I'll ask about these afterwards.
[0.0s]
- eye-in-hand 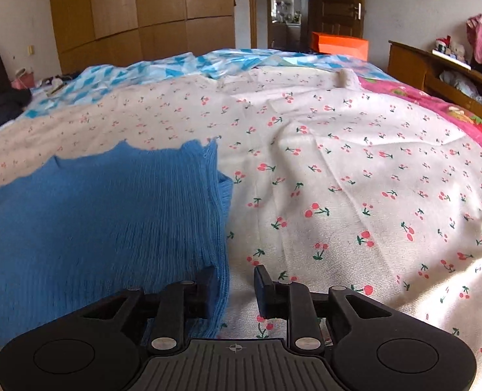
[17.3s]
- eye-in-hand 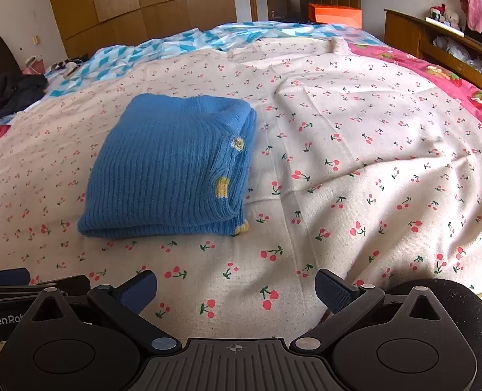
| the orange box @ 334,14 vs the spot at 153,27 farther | The spot at 153,27. |
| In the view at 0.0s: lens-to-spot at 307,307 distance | 7.3 cm. |
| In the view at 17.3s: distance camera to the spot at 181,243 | 19.9 cm. |
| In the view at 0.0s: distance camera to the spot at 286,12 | 383.4 cm. |
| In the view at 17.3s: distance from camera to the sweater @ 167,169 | 20.4 cm. |
